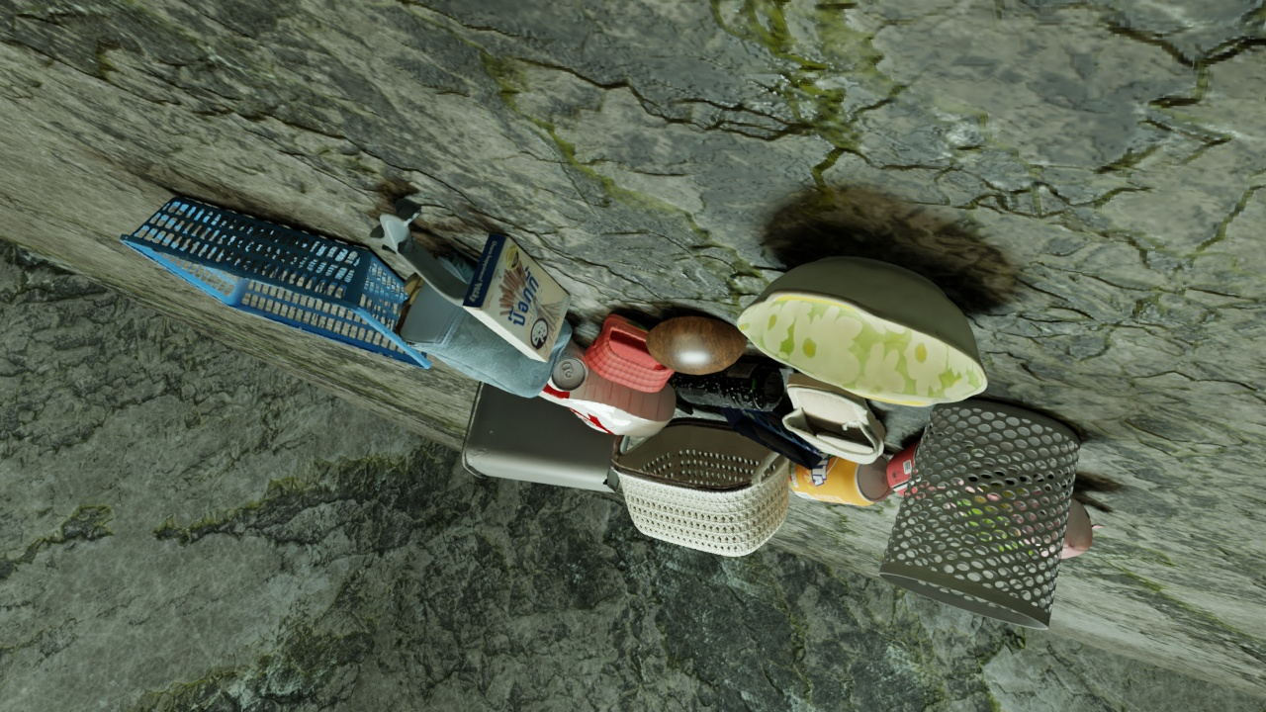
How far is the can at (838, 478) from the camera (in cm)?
123.7
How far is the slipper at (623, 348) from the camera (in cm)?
108.9
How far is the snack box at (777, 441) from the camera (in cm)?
113.5
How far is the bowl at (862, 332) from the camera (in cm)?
69.4
